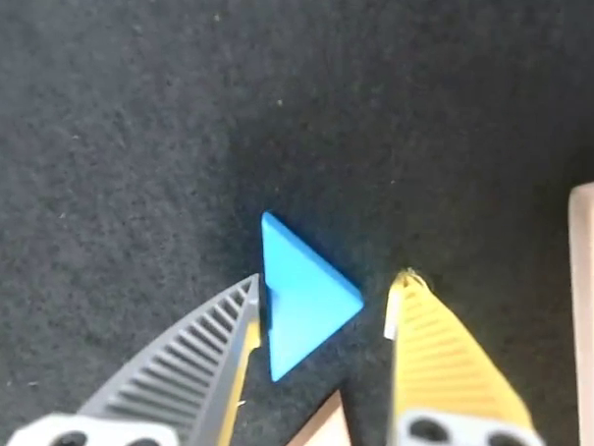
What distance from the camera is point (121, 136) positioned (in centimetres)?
9.1

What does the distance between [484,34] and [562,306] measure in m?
0.067

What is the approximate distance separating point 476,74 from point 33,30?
0.085m

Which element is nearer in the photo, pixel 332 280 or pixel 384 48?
pixel 384 48

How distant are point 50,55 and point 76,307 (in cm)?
5.7

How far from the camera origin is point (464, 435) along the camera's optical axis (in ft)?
0.235

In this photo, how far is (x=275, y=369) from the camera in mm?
116

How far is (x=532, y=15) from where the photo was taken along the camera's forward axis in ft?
0.277

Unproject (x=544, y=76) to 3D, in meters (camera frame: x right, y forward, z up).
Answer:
(0.048, 0.089, 0.029)

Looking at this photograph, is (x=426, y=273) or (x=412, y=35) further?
(x=426, y=273)

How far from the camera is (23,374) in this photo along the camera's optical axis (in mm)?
114

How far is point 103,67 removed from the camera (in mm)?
86

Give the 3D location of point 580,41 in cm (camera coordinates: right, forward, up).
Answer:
(5.4, 8.7, 3.5)

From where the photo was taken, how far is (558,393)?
0.121 m

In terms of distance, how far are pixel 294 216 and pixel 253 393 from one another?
0.051 metres

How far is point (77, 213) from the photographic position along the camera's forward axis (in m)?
0.097

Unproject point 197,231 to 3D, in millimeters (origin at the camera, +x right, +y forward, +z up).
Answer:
(-22, 99, -2)

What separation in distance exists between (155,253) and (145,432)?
0.135 feet

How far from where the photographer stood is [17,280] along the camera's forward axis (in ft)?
0.338
